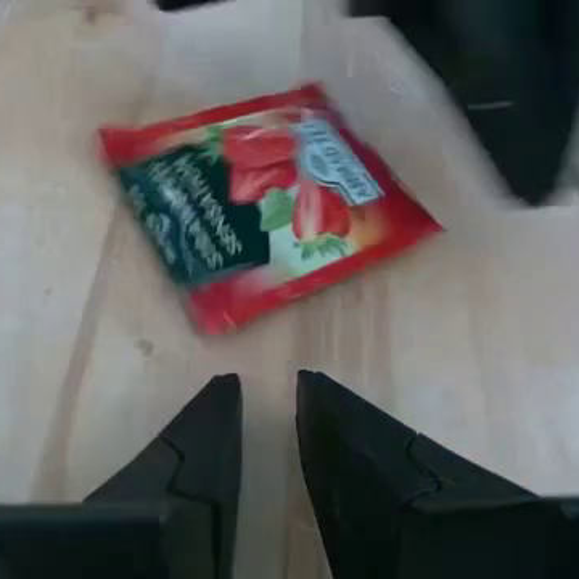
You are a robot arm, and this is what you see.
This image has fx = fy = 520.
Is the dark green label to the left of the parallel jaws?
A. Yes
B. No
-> A.
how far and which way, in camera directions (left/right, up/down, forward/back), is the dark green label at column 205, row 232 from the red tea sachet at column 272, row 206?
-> 0.6 inches left, 0.3 inches down, 0.3 inches back
